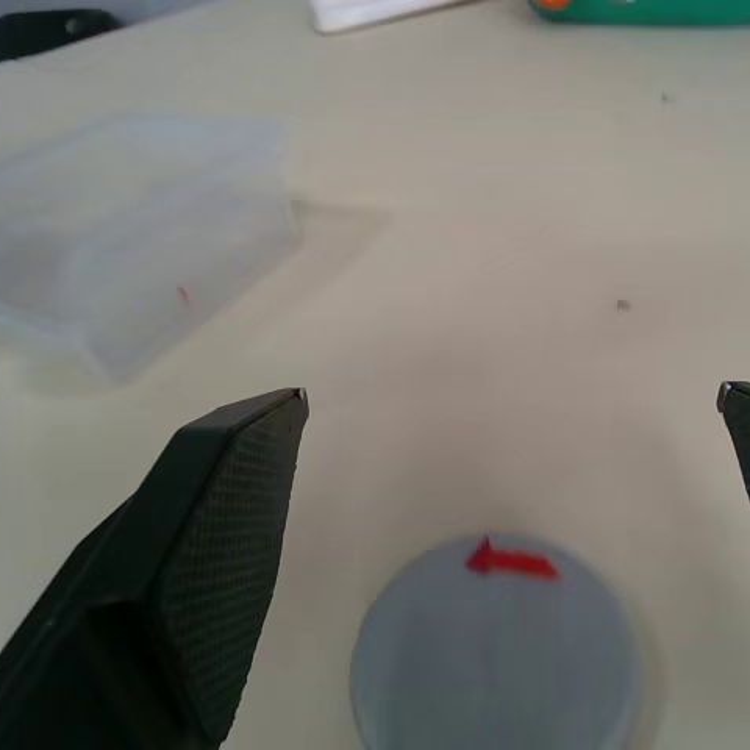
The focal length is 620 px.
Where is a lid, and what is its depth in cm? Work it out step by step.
Pixel: (496, 642)
Edges: (357, 641), (636, 641)
Apparent size = 636 − 357 = 279 px
Real size ≈ 5.1 cm
Distance from the camera = focal length × real size ÷ apparent size = 620 × 5.1 ÷ 279 = 11.3 cm
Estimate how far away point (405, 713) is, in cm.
10.5
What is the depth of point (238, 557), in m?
0.073
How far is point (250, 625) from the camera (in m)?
0.076
